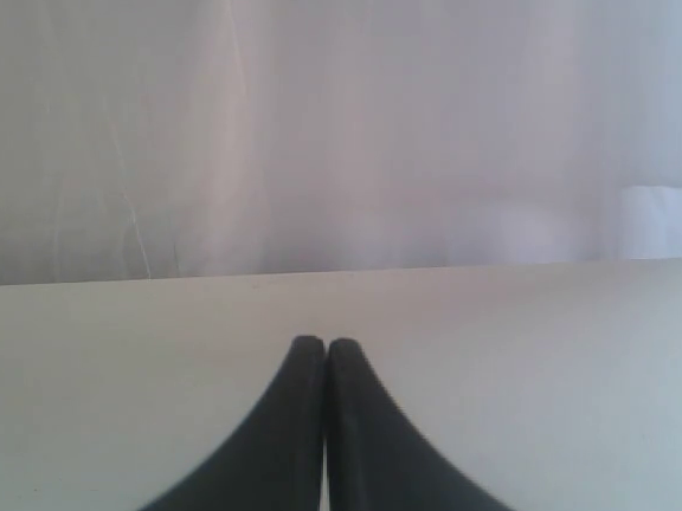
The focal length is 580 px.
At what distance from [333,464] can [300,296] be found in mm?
631

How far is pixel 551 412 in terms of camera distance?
0.459 metres

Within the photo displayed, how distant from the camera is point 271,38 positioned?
70.0 centimetres

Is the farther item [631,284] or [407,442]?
[631,284]

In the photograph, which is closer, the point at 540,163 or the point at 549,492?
the point at 549,492

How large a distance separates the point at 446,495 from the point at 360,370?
0.116 ft

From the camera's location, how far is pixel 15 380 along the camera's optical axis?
585mm

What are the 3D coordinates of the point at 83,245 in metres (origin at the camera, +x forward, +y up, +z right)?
(0.849, 0.015, -0.377)

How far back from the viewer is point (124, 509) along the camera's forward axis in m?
0.403

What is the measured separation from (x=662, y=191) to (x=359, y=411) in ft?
2.607

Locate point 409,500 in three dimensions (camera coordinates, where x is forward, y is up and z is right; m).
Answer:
(0.066, -0.027, 0.007)

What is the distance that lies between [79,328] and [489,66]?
582 millimetres

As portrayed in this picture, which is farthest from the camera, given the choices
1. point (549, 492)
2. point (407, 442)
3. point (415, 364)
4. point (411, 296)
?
point (411, 296)

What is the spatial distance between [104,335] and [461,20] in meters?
0.553

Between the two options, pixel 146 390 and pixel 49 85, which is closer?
pixel 146 390

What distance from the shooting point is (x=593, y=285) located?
66.8 centimetres

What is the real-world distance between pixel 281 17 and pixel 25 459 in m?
0.529

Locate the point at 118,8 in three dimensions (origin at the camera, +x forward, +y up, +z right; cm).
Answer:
(69.5, 30.2, -27.1)

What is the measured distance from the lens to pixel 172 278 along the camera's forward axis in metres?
0.854

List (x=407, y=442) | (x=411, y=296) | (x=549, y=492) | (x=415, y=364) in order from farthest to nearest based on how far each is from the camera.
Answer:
(x=411, y=296) → (x=415, y=364) → (x=549, y=492) → (x=407, y=442)

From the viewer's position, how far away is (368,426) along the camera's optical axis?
8.4cm

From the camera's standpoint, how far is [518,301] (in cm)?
64.7

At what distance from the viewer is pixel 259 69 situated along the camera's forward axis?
2.356ft
